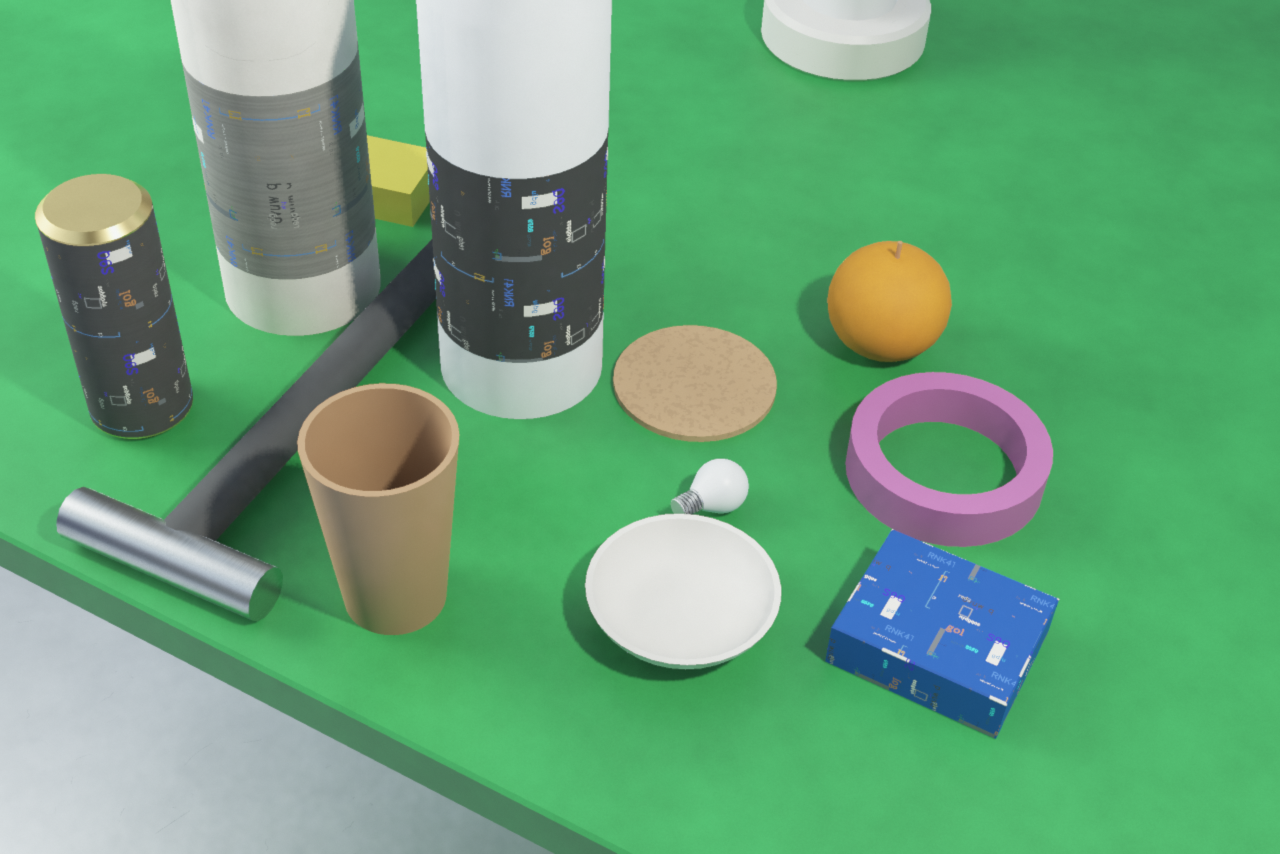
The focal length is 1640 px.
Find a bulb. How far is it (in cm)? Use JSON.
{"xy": [714, 489], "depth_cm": 80.3}
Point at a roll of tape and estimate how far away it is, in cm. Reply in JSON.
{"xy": [934, 506], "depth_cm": 79.7}
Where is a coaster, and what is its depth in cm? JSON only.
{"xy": [694, 383], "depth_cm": 88.3}
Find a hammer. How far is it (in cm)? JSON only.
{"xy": [246, 469], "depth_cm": 79.9}
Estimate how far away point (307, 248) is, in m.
0.866
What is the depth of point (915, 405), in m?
0.863
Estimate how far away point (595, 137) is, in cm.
76.7
